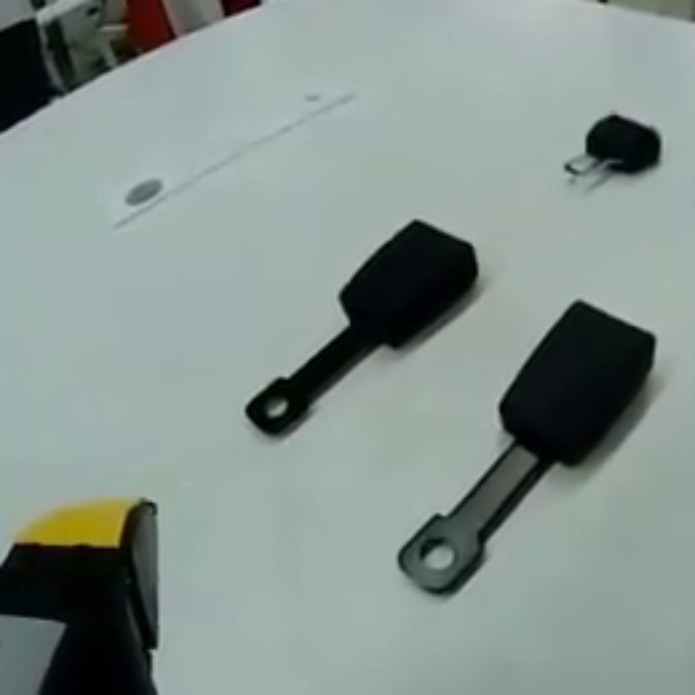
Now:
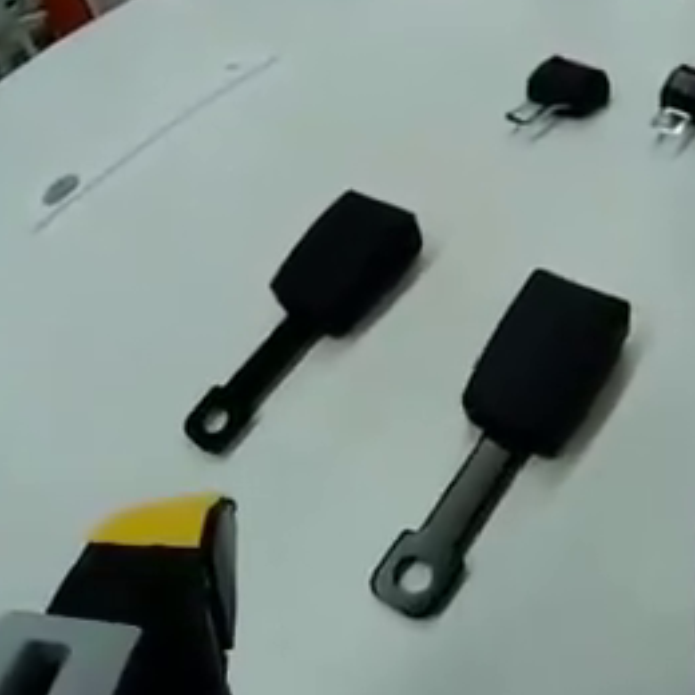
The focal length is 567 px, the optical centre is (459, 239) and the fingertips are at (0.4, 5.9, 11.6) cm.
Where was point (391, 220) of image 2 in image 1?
[451, 249]
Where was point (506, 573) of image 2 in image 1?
[525, 561]
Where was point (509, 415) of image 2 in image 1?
[539, 425]
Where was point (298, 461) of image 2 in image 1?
[347, 448]
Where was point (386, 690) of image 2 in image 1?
[401, 659]
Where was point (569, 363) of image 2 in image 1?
[597, 385]
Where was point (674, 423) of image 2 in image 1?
[694, 447]
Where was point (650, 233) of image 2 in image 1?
[688, 280]
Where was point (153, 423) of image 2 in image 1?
[213, 410]
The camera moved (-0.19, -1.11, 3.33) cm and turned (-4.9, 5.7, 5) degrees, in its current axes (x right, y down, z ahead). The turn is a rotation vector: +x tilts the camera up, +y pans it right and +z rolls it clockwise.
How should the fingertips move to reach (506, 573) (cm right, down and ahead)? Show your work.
Same point in image 1: (525, 561)
Lens distortion: large, but it mostly cancels out here
With the camera's turn undone = (525, 561) rotated by (4.9, -5.7, -5) degrees = (491, 493)
Disparity in y = 493 - 573 = -80 px
Pixels from centre = 493 - 239 = 254 px
Depth = (focal length × move down - pixels from centre × move ahead) / disparity = (567 × (-1.11) - 254 × 3.33) / (-80) = (-629.37 - 845.82) / (-80) = -1475.19 / (-80) = 18.4 cm
Right of the camera ≈ 1.8 cm
Down from the camera ≈ 12.4 cm
From the fingertips = (right, down, depth) - fingertips = (1.8, 12.4, 18.4) - (0.4, 5.9, 11.6) = (1.4, 6.5, 6.8) cm
Between the fingers? no
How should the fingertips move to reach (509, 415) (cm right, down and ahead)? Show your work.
Same point in image 1: (539, 425)
Lens distortion: small
With the camera's turn undone = (539, 425) rotated by (4.9, -5.7, -5) degrees = (494, 366)
Disparity in y = 366 - 415 = -49 px
Pixels from centre = 366 - 239 = 127 px
Depth = (focal length × move down - pixels from centre × move ahead) / disparity = (567 × (-1.11) - 127 × 3.33) / (-49) = (-629.37 - 422.91) / (-49) = -1052.28 / (-49) = 21.5 cm
Right of the camera ≈ 2.0 cm
Down from the camera ≈ 6.9 cm
From the fingertips = (right, down, depth) - fingertips = (2.0, 6.9, 21.5) - (0.4, 5.9, 11.6) = (1.6, 1.0, 9.9) cm
Between the fingers? no
